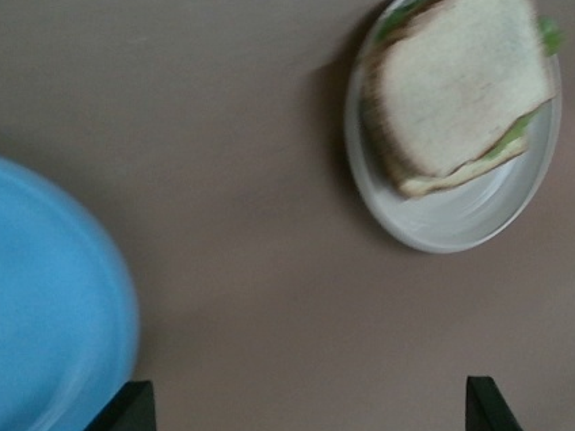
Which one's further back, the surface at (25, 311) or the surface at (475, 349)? the surface at (475, 349)
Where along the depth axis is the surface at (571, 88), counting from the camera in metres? 0.445 m
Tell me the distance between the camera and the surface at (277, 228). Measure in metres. 0.344 m
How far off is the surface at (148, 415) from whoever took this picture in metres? 0.152 m
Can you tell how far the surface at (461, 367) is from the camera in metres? 0.449 m
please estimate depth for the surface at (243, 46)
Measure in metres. 0.311 m
